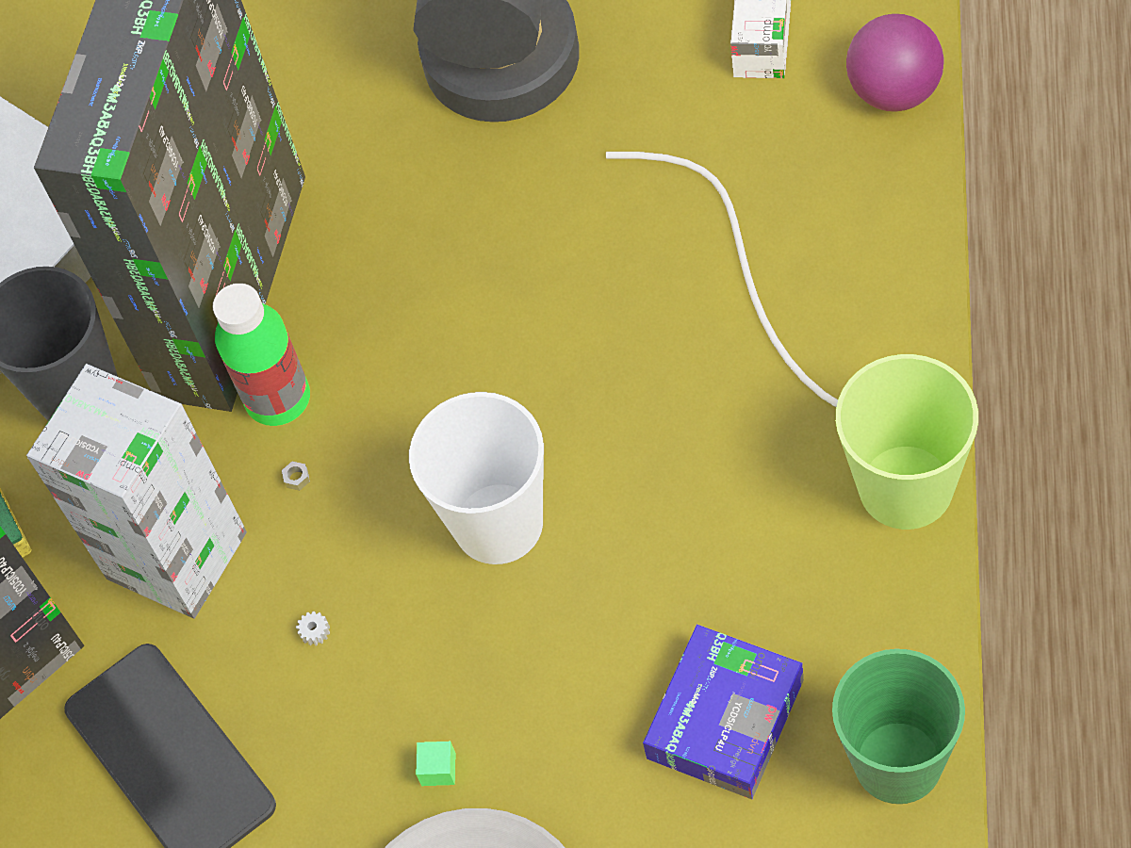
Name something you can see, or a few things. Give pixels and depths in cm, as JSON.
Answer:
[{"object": "cup", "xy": [482, 472], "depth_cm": 169.5}]

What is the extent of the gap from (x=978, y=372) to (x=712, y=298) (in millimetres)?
940

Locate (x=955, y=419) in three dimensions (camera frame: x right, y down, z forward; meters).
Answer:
(0.244, -0.003, 1.631)

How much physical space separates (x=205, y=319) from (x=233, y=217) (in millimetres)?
73

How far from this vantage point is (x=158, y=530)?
5.232ft

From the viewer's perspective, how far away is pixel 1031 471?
2.59 meters

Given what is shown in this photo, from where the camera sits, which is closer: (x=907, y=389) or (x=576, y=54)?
(x=907, y=389)

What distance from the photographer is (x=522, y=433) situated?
1.64 meters

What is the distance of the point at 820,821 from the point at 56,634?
49.6 centimetres

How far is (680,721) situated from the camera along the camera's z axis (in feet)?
5.22

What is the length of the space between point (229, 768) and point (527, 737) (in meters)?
0.19

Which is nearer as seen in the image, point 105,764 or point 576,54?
point 105,764

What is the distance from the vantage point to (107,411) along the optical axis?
1561mm

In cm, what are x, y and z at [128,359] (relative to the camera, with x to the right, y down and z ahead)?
(-30.0, -4.4, 179.0)

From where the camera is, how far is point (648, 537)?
5.524 feet

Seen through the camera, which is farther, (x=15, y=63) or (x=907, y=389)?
(x=15, y=63)

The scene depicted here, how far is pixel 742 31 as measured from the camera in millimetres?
1810

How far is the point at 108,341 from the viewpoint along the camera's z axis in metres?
1.80
